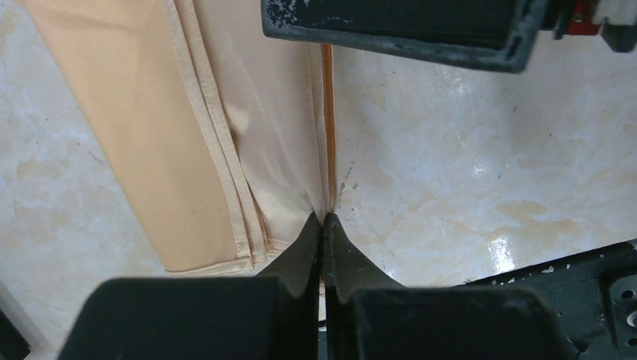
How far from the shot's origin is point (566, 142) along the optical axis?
183 millimetres

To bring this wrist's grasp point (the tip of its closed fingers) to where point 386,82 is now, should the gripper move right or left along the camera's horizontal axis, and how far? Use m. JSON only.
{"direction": "right", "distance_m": 0.034}

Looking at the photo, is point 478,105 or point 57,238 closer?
point 478,105

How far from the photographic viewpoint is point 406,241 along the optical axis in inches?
8.38

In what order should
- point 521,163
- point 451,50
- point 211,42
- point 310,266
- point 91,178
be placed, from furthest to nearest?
point 91,178 > point 521,163 > point 211,42 > point 310,266 > point 451,50

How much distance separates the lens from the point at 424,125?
0.185 metres

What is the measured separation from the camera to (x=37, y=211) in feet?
0.730

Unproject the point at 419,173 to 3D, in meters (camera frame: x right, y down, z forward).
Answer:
(0.058, -0.004, 0.196)

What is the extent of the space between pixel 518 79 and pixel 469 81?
0.026m

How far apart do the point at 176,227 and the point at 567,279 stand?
0.854 feet

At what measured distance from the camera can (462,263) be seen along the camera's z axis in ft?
0.709

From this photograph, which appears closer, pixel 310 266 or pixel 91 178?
pixel 310 266

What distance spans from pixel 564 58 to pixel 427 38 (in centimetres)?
14.8

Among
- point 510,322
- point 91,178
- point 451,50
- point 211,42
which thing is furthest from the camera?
point 91,178

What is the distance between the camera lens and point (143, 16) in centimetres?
16.6

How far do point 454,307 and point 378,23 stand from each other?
0.221 feet

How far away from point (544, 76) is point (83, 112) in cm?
26.0

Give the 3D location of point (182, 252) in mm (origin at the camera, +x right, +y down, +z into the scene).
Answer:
(-95, 49, 217)

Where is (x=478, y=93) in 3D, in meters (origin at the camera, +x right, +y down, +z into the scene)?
(0.085, -0.048, 0.177)

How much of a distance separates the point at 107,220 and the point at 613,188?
32.4 cm

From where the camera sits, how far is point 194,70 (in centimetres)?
17.1

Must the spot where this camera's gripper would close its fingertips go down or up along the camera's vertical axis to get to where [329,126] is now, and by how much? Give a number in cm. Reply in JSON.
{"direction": "up", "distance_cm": 4.9}

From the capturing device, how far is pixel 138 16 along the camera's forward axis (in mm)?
166

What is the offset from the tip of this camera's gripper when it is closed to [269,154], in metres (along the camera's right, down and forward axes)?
(-0.031, -0.033, 0.034)

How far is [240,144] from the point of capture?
18.4cm

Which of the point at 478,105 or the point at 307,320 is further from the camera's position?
the point at 478,105

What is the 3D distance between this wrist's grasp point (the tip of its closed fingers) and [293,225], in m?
0.056
